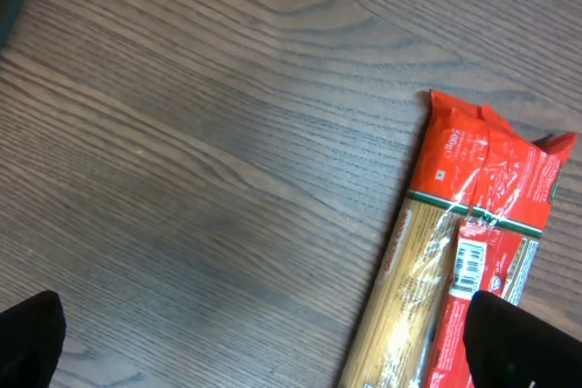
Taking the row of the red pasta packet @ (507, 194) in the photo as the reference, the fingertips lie below it.
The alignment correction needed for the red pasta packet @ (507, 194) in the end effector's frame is 14.2 cm to the right and 3.0 cm down.
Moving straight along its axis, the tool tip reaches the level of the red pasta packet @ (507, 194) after 11.8 cm.
